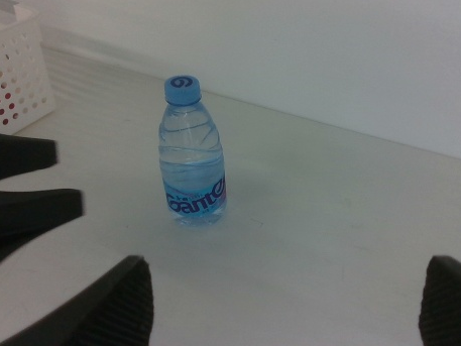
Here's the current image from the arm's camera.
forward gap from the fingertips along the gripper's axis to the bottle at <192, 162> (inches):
12.3
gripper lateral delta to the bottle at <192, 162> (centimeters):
7.9 to the left
